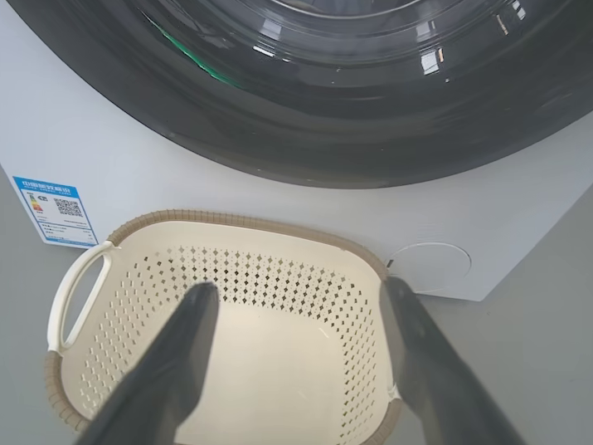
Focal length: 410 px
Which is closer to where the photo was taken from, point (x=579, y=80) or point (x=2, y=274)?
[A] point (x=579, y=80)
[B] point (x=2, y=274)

A

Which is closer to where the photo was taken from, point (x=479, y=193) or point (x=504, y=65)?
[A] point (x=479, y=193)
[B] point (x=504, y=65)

B

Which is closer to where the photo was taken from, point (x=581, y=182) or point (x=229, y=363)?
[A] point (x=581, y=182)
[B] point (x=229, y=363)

A

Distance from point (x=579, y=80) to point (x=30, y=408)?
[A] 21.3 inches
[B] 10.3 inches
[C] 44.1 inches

A

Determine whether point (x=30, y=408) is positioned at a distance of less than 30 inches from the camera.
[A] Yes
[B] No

A

